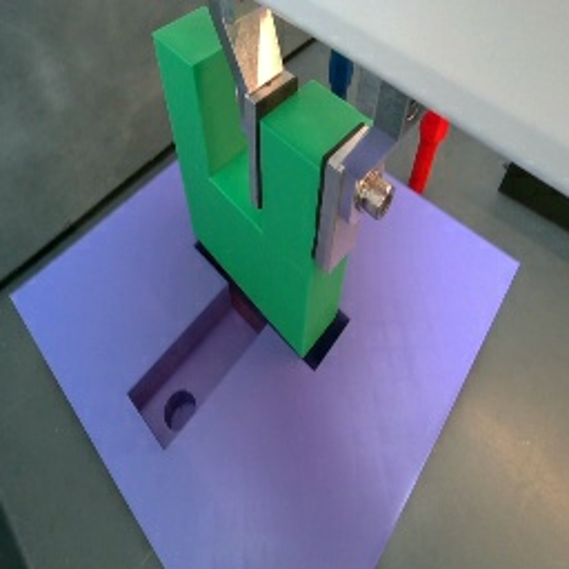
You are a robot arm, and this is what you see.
Let me know whether the board at (390,401) is farther from the camera than 5 inches. Return a boolean.
true
If you stretched a string from the board at (390,401) straight to the spot at pixel (356,41), how long would it be?
5.6 inches
How far is the spot at pixel (185,92) to the spot at pixel (358,425)?
5.9 inches
Please estimate how far the spot at pixel (556,430) lies from the spot at pixel (294,543).
7.5 inches
distance camera the spot at pixel (185,92)
6.4 inches
Give me the range from the camera to the spot at pixel (356,41).
2.9 inches
